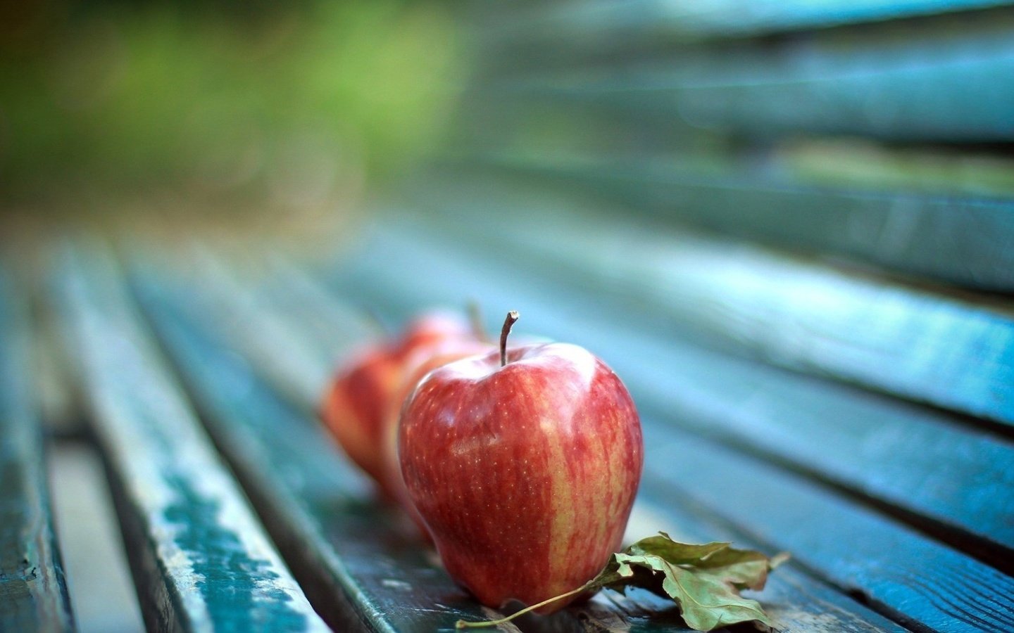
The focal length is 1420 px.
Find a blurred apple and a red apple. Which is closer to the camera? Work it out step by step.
Blurred apple: pixel (382, 390), depth: about 56.6 cm
Red apple: pixel (522, 467), depth: about 42.6 cm
Comparison: 42.6 < 56.6
Closer to the camera: red apple
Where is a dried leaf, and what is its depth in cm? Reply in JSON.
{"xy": [680, 580], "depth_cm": 43.1}
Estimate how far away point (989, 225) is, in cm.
54.1
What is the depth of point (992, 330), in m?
0.524
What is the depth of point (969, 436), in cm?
51.2
